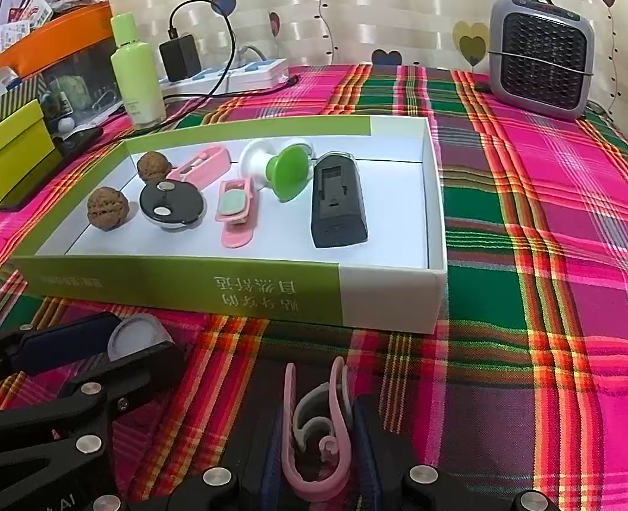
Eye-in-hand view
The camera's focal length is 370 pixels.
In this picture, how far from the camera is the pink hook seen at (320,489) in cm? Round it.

Depth: 9 centimeters.

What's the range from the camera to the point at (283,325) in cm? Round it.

That's 15 centimeters.

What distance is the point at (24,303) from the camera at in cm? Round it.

Maybe 19 centimeters.

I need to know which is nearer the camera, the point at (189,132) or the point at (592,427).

Going with the point at (592,427).

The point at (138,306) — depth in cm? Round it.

I'd say 17 centimeters.

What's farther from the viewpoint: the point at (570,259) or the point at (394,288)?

The more distant is the point at (570,259).

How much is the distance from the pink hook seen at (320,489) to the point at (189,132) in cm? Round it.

It's about 25 centimeters.

